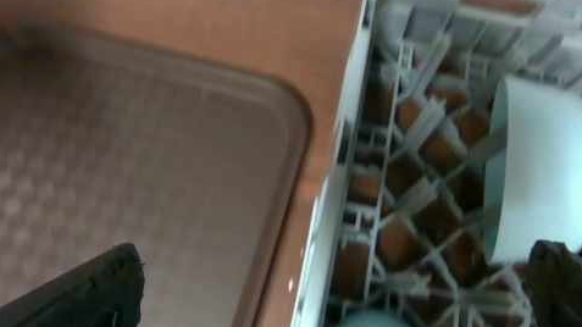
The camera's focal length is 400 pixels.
- tool tip to the brown tray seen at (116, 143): 28 centimeters.
